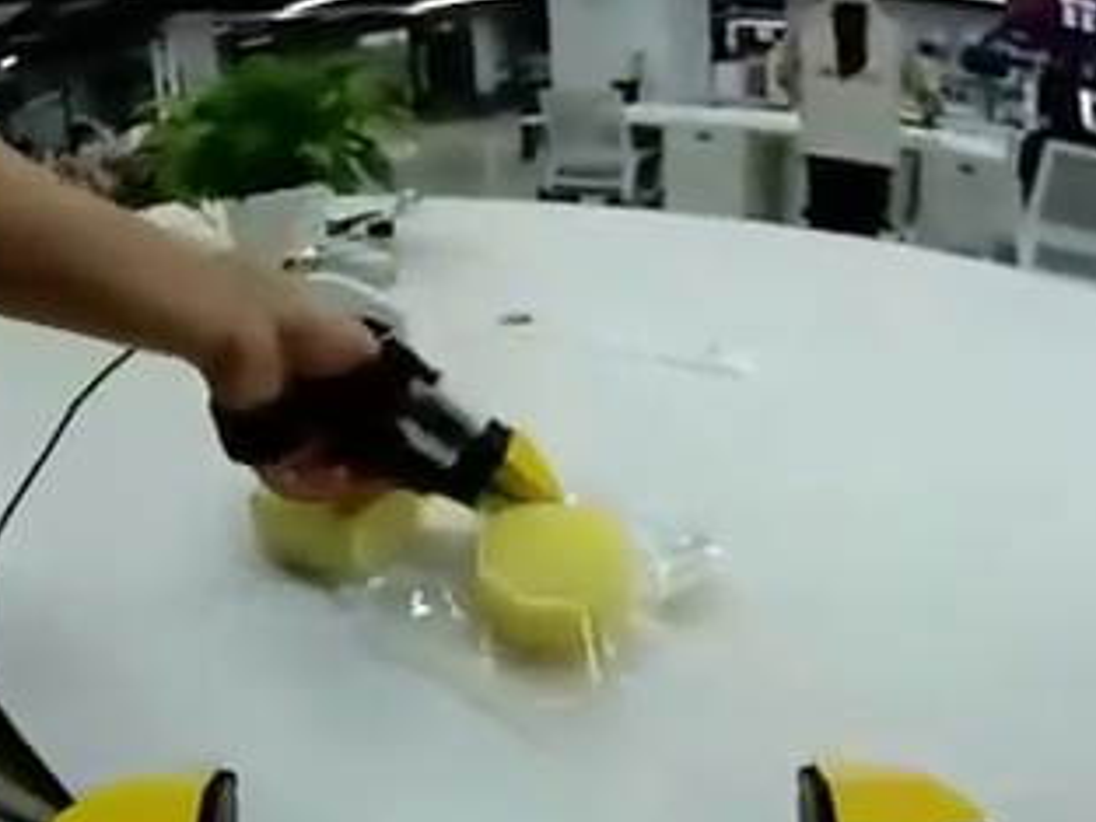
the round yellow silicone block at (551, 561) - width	0.073 m.
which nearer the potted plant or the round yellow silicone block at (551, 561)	The round yellow silicone block.
